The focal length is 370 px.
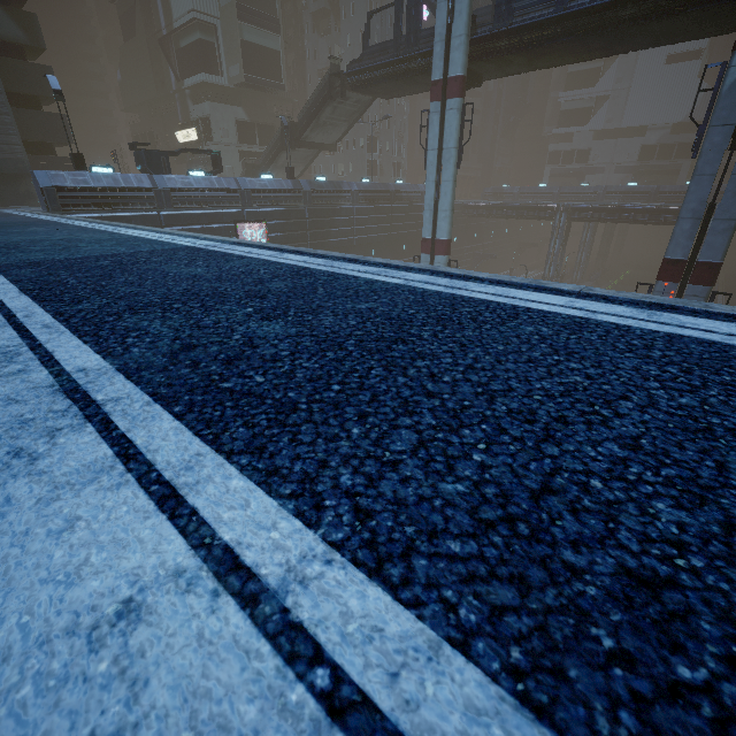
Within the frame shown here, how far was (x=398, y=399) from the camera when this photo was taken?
1.74 m

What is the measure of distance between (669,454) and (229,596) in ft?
5.10

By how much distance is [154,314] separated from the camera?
296cm

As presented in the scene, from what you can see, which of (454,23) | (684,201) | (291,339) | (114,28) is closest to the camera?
(291,339)

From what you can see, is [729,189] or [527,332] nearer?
[527,332]

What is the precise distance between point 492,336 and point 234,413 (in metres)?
1.74

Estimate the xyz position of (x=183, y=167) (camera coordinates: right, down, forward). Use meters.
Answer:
(-24.51, -26.65, 48.88)

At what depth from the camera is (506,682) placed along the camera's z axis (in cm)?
73

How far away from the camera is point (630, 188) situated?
49625mm

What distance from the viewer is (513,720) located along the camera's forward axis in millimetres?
678

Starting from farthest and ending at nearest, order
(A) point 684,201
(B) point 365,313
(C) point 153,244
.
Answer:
(A) point 684,201
(C) point 153,244
(B) point 365,313

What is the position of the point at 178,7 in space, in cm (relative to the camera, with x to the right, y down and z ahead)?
(-2003, -3818, 3897)

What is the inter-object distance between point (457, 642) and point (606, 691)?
0.29 meters

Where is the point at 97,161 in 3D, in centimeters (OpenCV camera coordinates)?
(-5837, -4449, 7931)

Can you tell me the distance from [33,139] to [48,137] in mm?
1011

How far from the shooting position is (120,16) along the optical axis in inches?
1897

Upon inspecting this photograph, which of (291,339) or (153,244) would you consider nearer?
(291,339)

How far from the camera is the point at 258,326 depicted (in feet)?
8.86

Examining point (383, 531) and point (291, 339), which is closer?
point (383, 531)

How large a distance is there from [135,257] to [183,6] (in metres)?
51.2

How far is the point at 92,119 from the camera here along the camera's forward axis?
75.9m

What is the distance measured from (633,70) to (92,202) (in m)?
86.1

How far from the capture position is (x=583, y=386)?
6.08 feet
